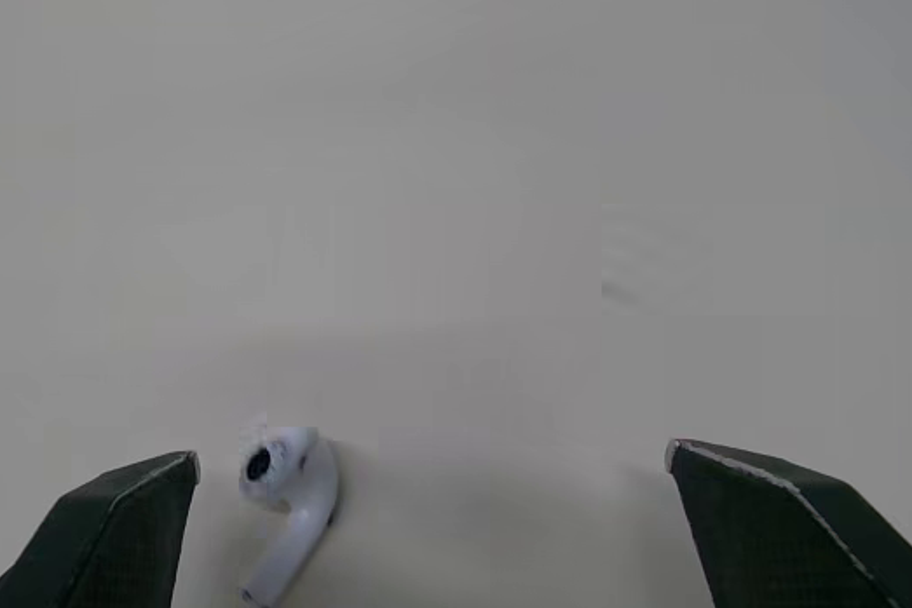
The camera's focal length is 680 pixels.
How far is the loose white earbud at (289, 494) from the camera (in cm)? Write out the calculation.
Physical size ≈ 2.7 cm
Opposite edges: (289, 427), (291, 584)
Apparent size = √((291 − 289)² + (584 − 427)²) = 157 px
Distance from the camera = focal length × physical size ÷ apparent size = 680 × 2.7 ÷ 157 = 11.7 cm
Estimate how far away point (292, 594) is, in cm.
11.6
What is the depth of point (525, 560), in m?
0.12
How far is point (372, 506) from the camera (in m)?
0.12
